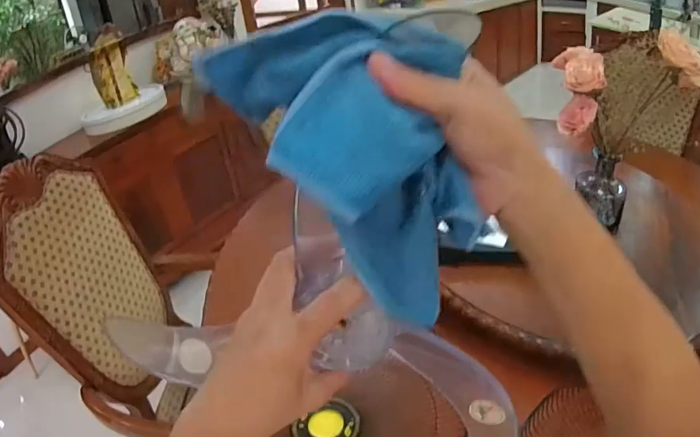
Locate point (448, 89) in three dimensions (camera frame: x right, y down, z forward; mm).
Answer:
(51, -68, 245)

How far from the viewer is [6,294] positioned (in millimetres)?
843

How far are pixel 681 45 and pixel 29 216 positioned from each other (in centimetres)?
134.9

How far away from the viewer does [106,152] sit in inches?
73.22

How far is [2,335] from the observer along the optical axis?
6.382ft

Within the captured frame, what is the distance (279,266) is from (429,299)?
0.094 meters

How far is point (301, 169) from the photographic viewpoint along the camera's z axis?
8.94 inches

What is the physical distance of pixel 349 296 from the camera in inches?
10.75

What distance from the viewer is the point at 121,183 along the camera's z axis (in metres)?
1.864

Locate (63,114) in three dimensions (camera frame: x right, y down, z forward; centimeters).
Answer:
(-128.4, -53.9, 194.0)

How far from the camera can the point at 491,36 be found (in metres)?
3.926

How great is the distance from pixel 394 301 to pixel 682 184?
55.00 inches

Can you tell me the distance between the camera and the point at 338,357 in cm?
31.2

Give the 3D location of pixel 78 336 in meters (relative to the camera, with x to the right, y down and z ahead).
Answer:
(-0.633, 0.250, 0.987)

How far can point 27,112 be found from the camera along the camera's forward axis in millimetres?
1769
